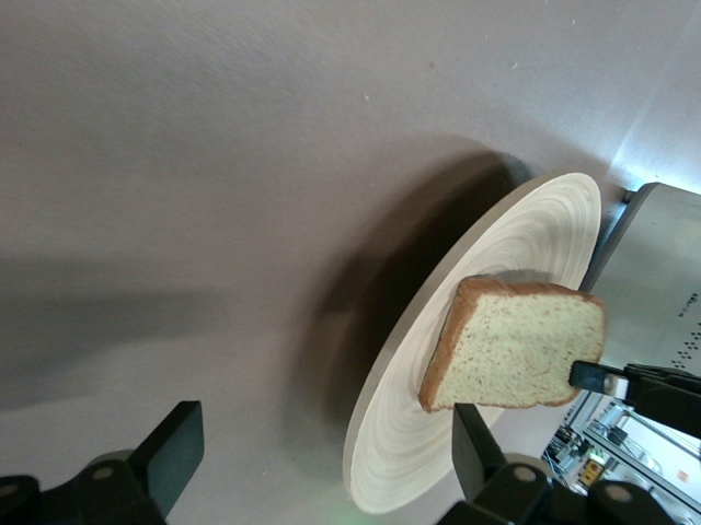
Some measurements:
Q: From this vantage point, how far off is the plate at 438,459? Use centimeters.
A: Around 38.8 centimeters.
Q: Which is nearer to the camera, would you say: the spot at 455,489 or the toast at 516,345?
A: The toast at 516,345 sits closer.
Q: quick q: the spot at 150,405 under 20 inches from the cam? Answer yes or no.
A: Yes.
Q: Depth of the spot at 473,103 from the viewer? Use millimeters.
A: I'd estimate 242 millimeters.
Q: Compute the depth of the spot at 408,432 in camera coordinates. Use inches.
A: Looks like 13.1 inches.
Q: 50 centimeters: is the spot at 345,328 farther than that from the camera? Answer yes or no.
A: No.
